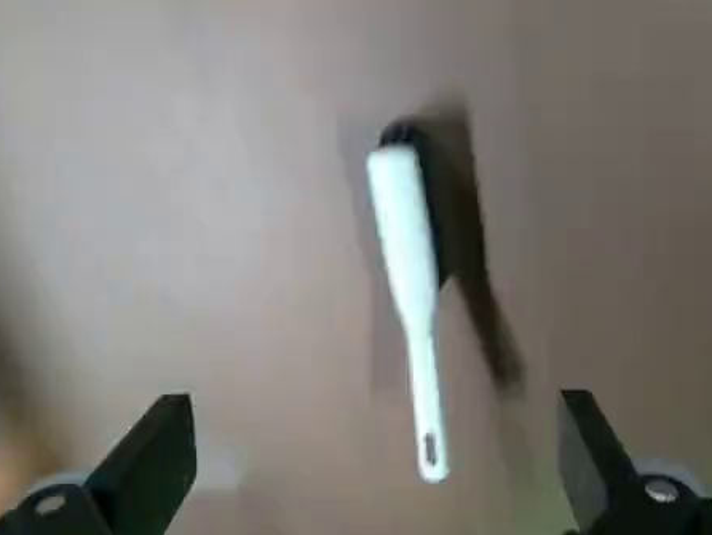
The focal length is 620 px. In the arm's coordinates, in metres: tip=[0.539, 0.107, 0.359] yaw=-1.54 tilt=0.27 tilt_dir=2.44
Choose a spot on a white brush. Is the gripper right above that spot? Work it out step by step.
White brush: at (393, 165)
Going straight down, the gripper lands at: (488, 109)
Gap right in the image: about -0.065 m
Gap up in the image: about -0.033 m
Image right, in the arm's axes = (cos(yaw), sin(yaw)) = (cos(-1.54), sin(-1.54)) = (0.031, -1.000)
Image up, in the arm's axes = (-sin(yaw), cos(yaw)) = (1.000, 0.031)
Move = gap right * image right + gap up * image up = -0.065 * (0.031, -1.000) + (-0.033) * (1.000, 0.031) = (-0.035, 0.064) m
Goal = tip + move = (0.539, 0.107) + (-0.035, 0.064) = (0.504, 0.171) m
Distance to move = sqrt((-0.035)^2 + 0.064^2) = 0.073 m
Lined up (within 0.02 m)? 0.073 >= 0.02, so no
